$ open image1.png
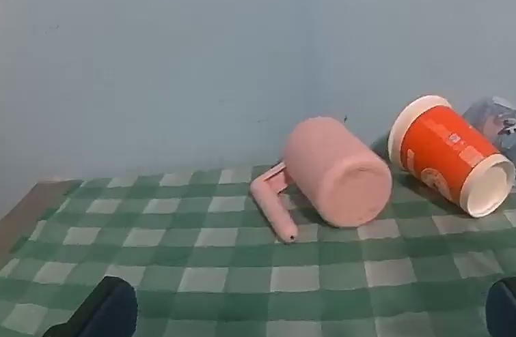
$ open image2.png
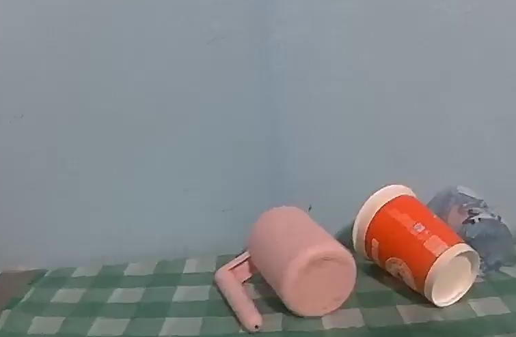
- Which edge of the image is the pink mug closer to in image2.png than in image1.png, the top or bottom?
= bottom
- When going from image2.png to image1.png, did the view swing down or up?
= down
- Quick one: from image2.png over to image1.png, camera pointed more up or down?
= down
